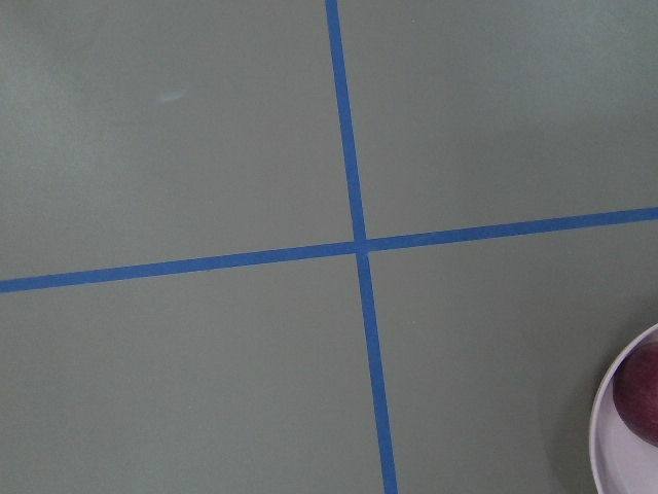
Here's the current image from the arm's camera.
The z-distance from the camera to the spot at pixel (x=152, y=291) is 37.8 centimetres.
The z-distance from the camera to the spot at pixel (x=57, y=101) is 39.6 centimetres.
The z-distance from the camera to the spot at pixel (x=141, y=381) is 37.1 centimetres.
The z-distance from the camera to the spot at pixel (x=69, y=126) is 39.3 centimetres.
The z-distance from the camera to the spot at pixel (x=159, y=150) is 39.1 centimetres.
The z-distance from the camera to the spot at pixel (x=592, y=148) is 39.0 centimetres.
